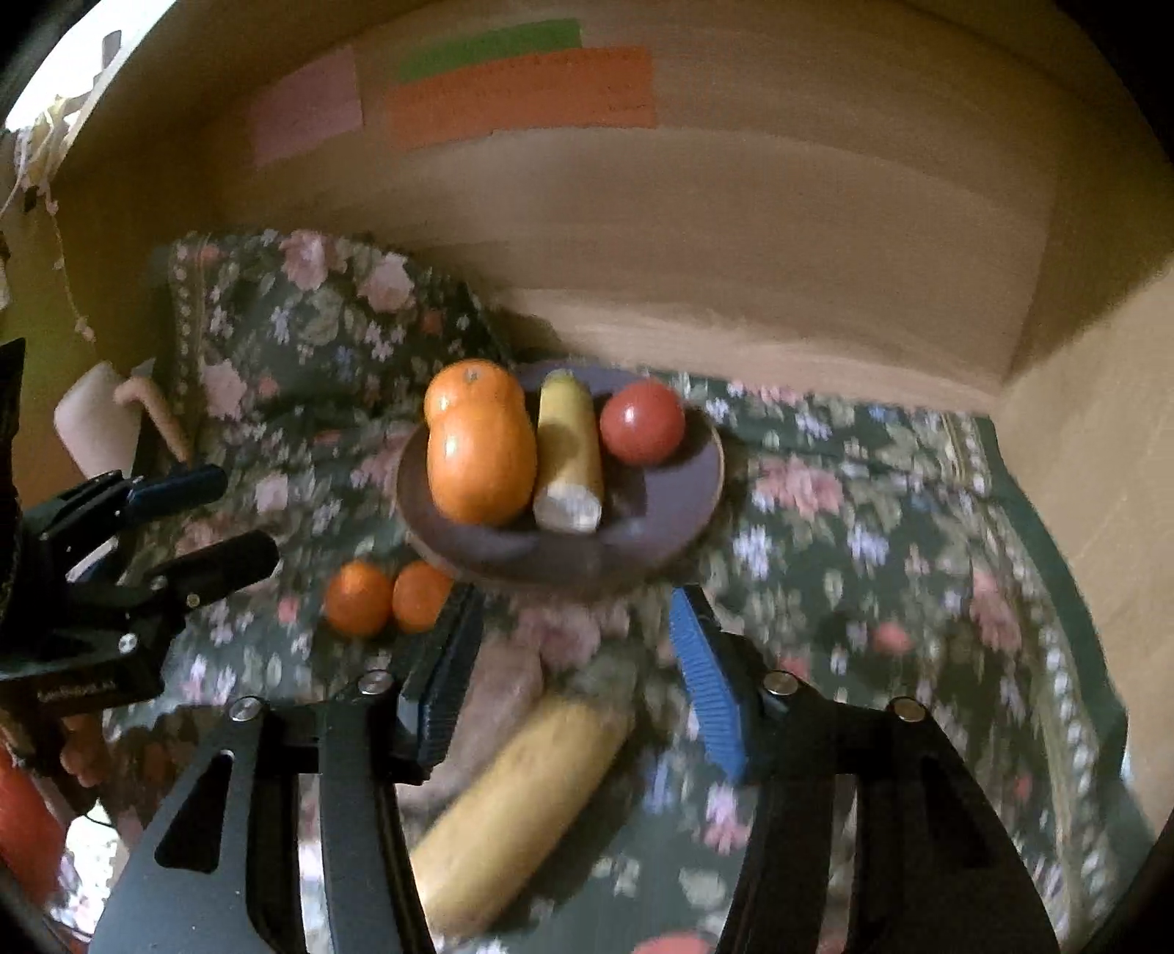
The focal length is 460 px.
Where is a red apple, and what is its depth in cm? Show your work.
Position in the image: (642, 420)
Edges: (642, 378), (642, 467)
Apparent size = 467 - 378 = 89 px
Real size ≈ 5.1 cm
Distance = focal length * real size / apparent size = 460 * 5.1 / 89 = 26.4 cm
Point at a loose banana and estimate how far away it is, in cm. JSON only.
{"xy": [513, 799], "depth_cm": 12.0}
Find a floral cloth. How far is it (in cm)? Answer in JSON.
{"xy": [844, 528], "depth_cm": 23.3}
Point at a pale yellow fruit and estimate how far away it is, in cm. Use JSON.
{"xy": [569, 447], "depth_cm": 23.8}
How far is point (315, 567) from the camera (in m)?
0.23
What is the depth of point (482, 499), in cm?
20.8
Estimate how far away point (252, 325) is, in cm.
27.0
